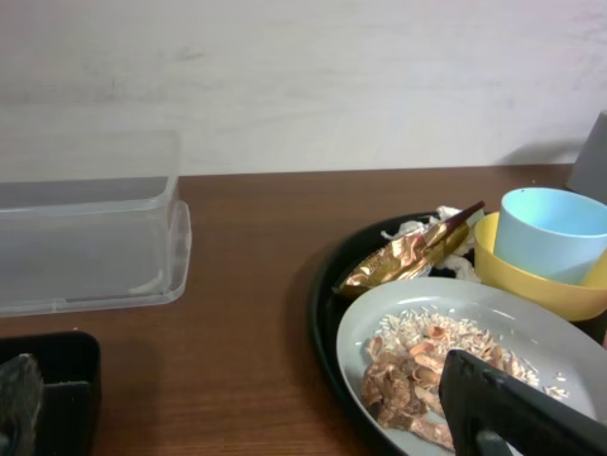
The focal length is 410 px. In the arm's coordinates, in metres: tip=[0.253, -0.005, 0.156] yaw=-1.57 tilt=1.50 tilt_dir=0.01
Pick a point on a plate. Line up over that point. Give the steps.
Plate: at (545, 341)
Going straight down, the gripper lands: below the picture
Gap right in the picture ≈ 0.230 m
Gap up in the picture ≈ 0.167 m
Picture right, in the arm's axes = (cos(yaw), sin(yaw)) = (cos(-1.57), sin(-1.57)) = (0.001, -1.000)
Picture up, in the arm's axes = (-sin(yaw), cos(yaw)) = (1.000, 0.001)
Move = gap right × picture right + gap up × picture up = 0.230 × (0.001, -1.000) + 0.167 × (1.000, 0.001) = (0.167, -0.230) m
New position = tip + move = (0.253, -0.005) + (0.167, -0.230) = (0.420, -0.235) m
Length of the move = √(0.167² + (-0.230)²) = 0.284 m
Already lined up (within 0.02 m)? 0.284 ≥ 0.02, so no
